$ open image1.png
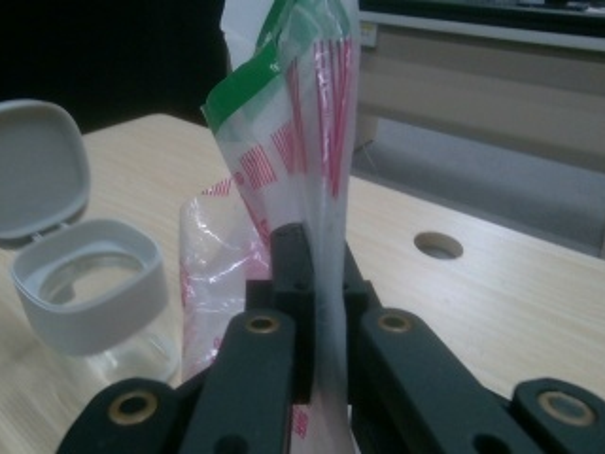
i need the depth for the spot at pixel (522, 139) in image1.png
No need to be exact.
151cm
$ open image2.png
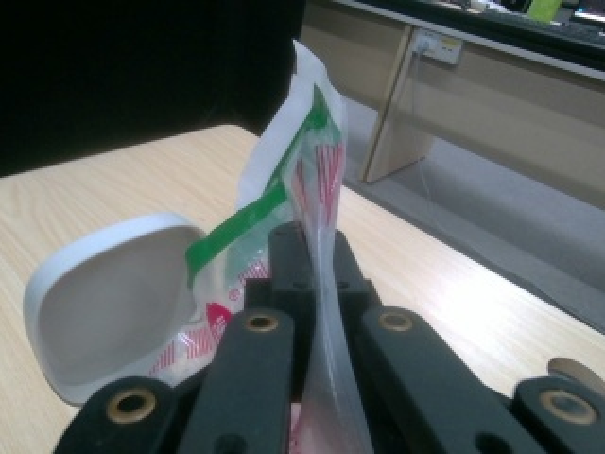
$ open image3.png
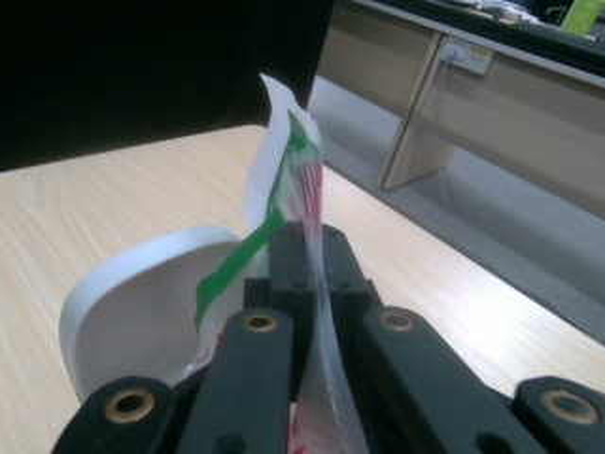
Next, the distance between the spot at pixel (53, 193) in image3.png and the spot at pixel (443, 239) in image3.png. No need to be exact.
156cm
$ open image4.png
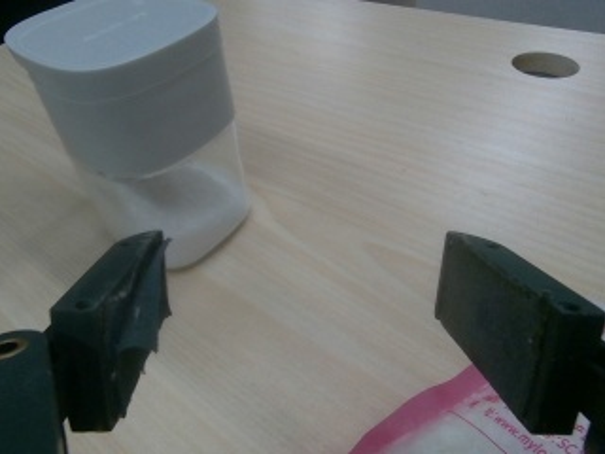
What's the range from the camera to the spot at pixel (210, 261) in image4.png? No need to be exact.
22cm
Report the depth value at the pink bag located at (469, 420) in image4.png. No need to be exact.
12cm
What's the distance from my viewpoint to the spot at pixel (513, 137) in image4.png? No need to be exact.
30cm
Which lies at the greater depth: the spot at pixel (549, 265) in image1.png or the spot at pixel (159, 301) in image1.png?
the spot at pixel (549, 265) in image1.png
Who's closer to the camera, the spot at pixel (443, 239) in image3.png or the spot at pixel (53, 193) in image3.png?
the spot at pixel (53, 193) in image3.png
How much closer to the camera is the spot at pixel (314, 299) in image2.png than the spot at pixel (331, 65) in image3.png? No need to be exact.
178cm
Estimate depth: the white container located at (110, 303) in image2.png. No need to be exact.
15cm
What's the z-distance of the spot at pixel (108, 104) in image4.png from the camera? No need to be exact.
15cm
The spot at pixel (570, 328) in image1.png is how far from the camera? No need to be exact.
36cm
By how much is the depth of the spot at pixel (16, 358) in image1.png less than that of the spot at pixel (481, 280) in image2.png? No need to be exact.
17cm
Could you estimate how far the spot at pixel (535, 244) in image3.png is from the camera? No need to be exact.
186cm
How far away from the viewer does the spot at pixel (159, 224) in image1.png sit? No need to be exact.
44cm
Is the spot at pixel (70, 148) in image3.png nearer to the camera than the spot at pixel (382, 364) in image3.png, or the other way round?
the spot at pixel (382, 364) in image3.png
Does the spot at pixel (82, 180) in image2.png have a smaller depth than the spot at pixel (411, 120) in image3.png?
yes
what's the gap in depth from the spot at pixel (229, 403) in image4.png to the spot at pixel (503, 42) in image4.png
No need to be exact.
24cm
